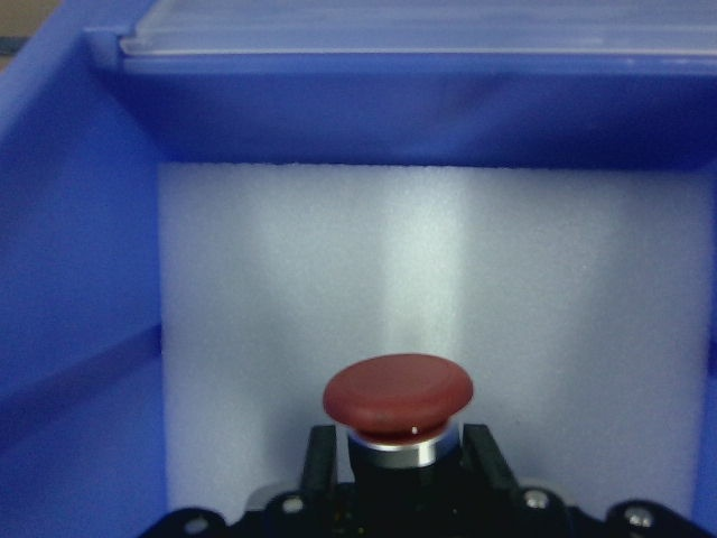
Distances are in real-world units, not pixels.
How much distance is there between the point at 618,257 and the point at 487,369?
2.13 inches

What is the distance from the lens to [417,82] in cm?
13.1

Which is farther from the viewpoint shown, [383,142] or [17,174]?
[383,142]

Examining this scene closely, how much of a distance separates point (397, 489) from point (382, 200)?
8.5 cm

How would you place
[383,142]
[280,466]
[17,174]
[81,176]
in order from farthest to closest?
[280,466] → [383,142] → [81,176] → [17,174]

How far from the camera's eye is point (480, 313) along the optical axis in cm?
16.8

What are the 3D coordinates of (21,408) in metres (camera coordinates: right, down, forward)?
(-0.074, 0.030, 0.112)

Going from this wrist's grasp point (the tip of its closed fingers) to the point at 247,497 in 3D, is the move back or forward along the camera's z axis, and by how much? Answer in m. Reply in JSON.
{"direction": "forward", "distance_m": 0.019}

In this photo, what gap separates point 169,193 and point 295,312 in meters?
0.06

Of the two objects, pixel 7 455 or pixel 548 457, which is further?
pixel 548 457

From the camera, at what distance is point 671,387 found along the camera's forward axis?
16.6 cm

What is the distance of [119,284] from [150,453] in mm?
60

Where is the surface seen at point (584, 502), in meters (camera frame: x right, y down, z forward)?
(0.074, 0.077, 0.172)

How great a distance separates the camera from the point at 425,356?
0.16 m

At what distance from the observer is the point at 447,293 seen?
16.8cm

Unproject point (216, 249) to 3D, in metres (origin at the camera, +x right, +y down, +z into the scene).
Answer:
(-0.047, -0.006, 0.171)

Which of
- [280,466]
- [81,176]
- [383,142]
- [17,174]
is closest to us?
[17,174]

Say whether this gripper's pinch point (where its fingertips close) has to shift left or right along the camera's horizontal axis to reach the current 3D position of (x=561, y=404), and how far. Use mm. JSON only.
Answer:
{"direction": "right", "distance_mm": 54}

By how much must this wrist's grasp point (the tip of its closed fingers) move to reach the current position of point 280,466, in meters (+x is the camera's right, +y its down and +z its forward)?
(-0.039, 0.010, 0.017)

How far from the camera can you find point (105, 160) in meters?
0.14

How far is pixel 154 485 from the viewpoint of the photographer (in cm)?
17.1

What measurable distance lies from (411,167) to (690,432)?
0.12 metres

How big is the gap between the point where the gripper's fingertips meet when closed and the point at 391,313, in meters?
0.04

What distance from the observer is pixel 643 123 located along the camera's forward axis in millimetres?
142

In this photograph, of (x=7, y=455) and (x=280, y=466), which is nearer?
(x=7, y=455)

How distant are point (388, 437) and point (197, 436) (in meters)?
0.08

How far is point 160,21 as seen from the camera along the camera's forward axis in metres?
0.13
